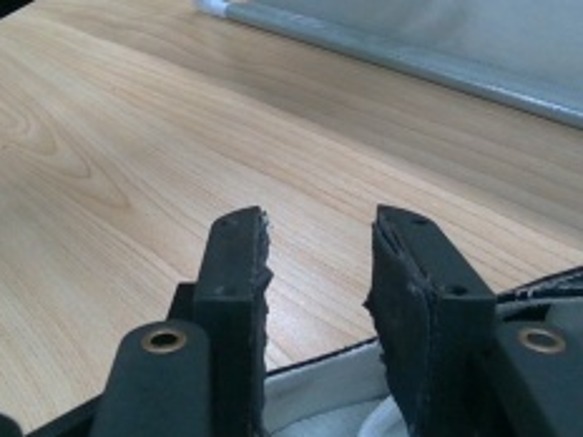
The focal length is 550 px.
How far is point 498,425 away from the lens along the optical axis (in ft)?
0.23

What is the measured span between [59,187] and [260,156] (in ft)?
0.37

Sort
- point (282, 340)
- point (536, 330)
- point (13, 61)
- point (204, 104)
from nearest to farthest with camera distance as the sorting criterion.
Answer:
point (536, 330)
point (282, 340)
point (204, 104)
point (13, 61)

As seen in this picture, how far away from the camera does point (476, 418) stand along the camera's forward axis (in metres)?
0.08

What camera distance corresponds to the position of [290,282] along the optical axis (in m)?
0.23

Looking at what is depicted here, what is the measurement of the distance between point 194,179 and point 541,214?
6.38 inches

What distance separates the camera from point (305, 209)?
252 mm

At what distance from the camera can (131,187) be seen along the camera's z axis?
0.28 metres

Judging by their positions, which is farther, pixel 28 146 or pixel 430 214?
pixel 28 146

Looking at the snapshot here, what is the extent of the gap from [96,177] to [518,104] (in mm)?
221

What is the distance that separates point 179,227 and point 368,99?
12.5 cm

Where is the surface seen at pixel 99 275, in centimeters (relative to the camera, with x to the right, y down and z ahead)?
(-8.8, 2.6, 24.6)

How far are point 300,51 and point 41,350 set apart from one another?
8.99 inches

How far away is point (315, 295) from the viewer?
0.720ft

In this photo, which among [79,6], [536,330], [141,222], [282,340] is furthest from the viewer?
[79,6]

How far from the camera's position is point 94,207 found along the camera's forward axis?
27.8 centimetres

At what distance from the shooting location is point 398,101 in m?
0.29

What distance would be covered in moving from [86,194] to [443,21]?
0.763ft

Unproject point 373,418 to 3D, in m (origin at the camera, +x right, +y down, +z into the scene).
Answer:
(0.021, 0.051, 0.140)

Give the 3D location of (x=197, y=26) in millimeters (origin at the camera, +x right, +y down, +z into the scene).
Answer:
(-68, -138, 389)

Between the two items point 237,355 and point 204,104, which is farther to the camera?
point 204,104

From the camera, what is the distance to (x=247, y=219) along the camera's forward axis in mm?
106

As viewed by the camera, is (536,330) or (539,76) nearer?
(536,330)
